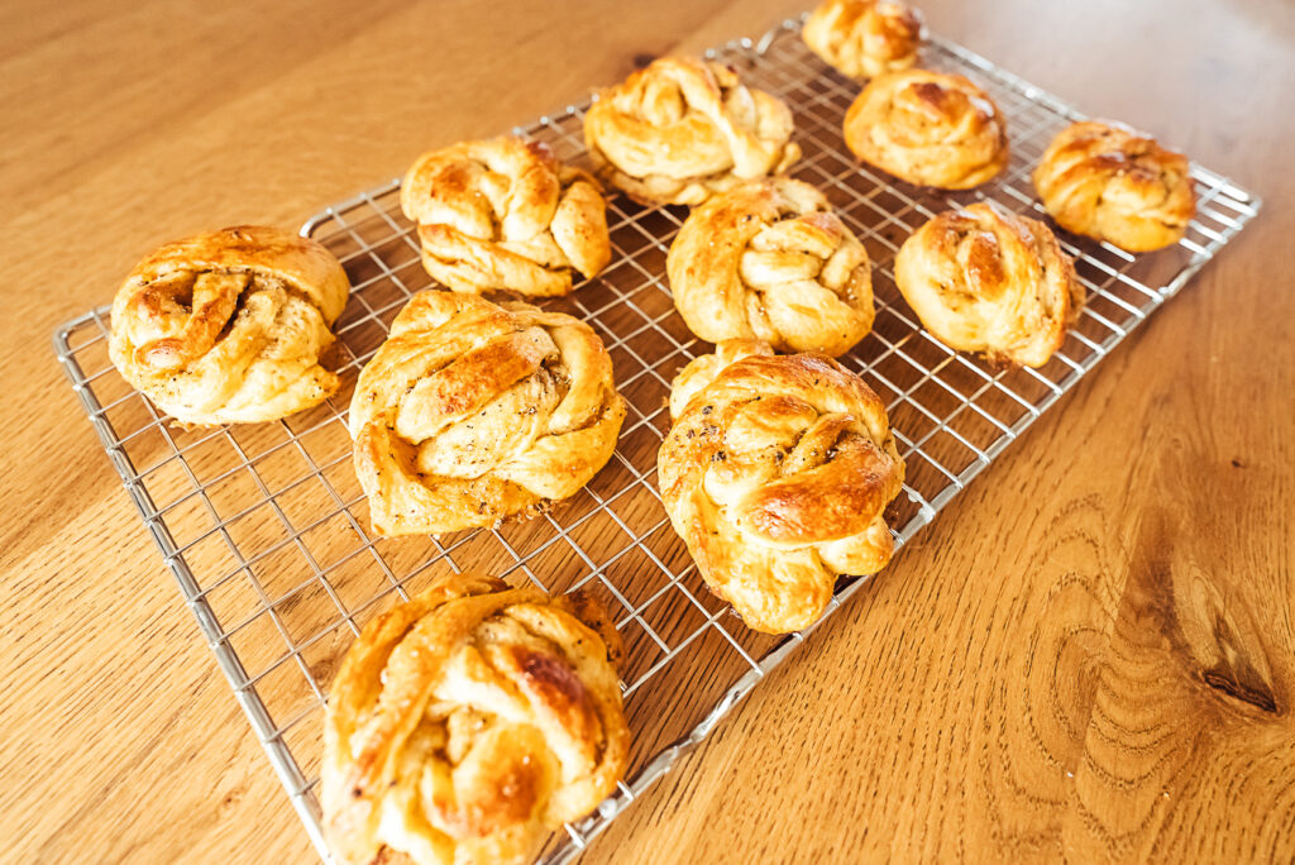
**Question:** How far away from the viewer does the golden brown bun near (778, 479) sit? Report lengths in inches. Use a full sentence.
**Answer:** The golden brown bun near (778, 479) has a depth from the camera of 11.6 inches.

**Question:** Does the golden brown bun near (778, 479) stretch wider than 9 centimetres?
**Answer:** No

